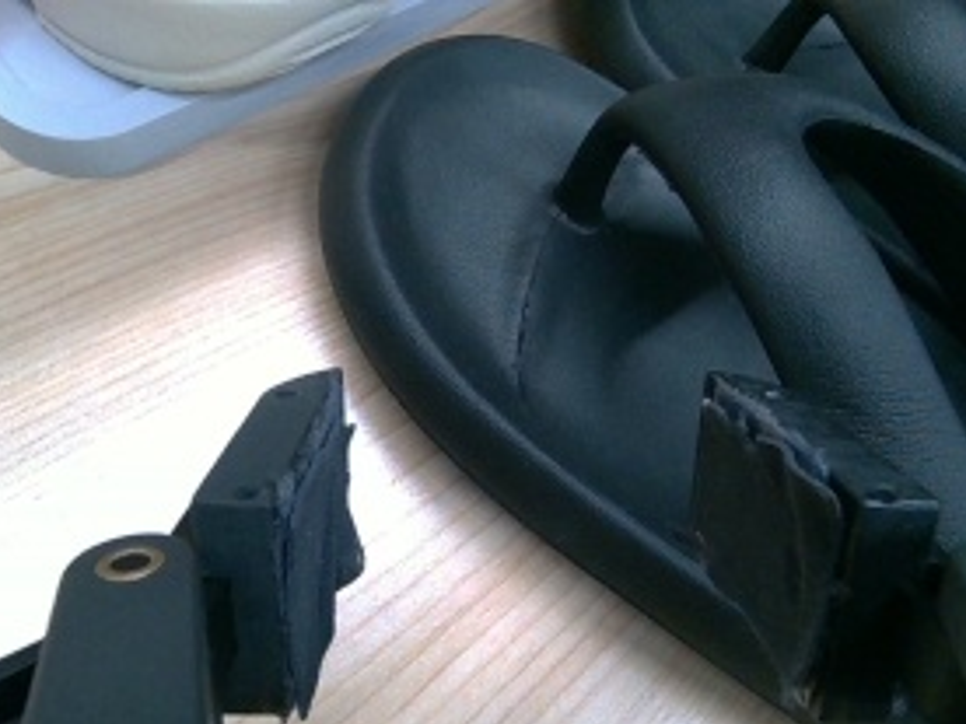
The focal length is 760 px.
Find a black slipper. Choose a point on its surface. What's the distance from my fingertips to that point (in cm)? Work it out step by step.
Where the fingertips would meet: at (516, 433), depth ≈ 11.2 cm
Black slipper: at (547, 306), depth ≈ 17.0 cm
Ahead = object depth − fingertip depth = 17.0 − 11.2 = 5.8 cm
Right of the fingertips ≈ 1.2 cm
Down from the fingertips ≈ -2.7 cm
Distance = √(ahead² + right² + down²) = √(5.8² + 1.2² + (-2.7)²) = 6.5 cm
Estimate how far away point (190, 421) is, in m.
0.154
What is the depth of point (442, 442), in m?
0.157
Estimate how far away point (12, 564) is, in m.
0.135
